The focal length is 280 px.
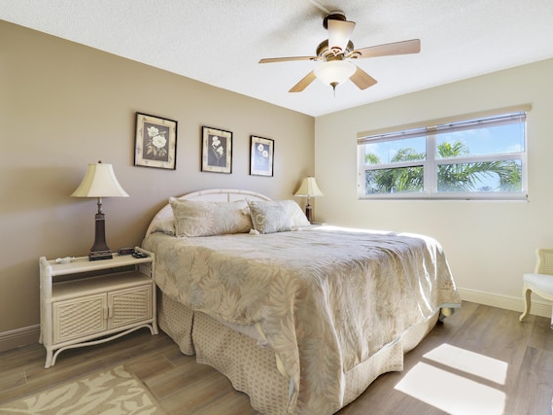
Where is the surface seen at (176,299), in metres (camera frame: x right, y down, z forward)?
(-0.73, 0.67, 2.00)

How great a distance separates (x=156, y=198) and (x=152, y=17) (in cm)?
156

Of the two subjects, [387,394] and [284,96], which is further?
[284,96]

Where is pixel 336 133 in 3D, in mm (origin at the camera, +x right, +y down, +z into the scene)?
(911, -1131, 4332)

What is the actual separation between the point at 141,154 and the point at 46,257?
1.17 m

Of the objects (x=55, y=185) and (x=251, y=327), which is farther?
(x=55, y=185)

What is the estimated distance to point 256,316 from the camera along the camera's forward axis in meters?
1.39

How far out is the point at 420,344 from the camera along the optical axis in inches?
87.7

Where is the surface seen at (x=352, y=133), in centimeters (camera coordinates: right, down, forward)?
(109, -108, 413)

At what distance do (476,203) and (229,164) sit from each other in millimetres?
2813

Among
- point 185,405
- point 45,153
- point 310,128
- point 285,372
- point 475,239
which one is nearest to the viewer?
point 285,372

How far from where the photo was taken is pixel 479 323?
2624mm

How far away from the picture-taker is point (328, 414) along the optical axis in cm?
128

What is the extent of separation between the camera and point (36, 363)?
1850 millimetres

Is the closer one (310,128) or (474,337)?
(474,337)

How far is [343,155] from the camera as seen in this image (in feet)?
13.9

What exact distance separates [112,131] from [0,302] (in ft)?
5.20

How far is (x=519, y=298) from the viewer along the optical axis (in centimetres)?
290

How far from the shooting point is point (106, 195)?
6.84 ft

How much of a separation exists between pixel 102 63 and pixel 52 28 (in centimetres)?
39

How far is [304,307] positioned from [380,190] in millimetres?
3074

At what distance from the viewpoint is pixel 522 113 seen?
2.90 m

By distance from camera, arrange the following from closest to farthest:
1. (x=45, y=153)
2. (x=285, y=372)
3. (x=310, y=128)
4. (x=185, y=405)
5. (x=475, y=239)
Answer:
1. (x=285, y=372)
2. (x=185, y=405)
3. (x=45, y=153)
4. (x=475, y=239)
5. (x=310, y=128)
